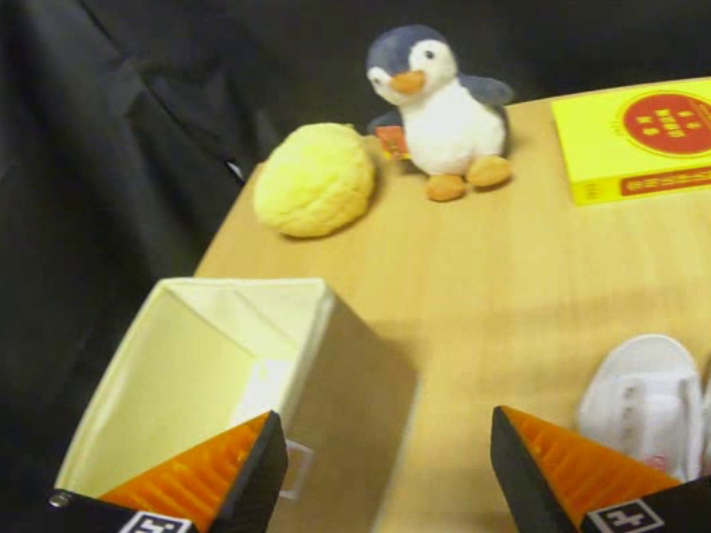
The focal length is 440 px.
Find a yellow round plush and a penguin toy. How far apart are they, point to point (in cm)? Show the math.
Yellow round plush: pixel (319, 172), depth ≈ 49.1 cm
Penguin toy: pixel (451, 116), depth ≈ 45.3 cm
Difference in the image plane ≈ 15.9 cm
Depth difference = 49.1 − 45.3 = 3.8 cm
Distance = √(difference in the image plane² + depth difference²) = √(15.9² + 3.8²) = 16.3 cm
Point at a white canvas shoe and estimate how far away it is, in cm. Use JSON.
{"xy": [641, 411], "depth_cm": 24.2}
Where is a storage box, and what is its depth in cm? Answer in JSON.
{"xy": [242, 347], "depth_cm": 40.8}
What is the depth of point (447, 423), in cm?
32.6
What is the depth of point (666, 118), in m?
0.401
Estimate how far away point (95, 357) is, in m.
0.746
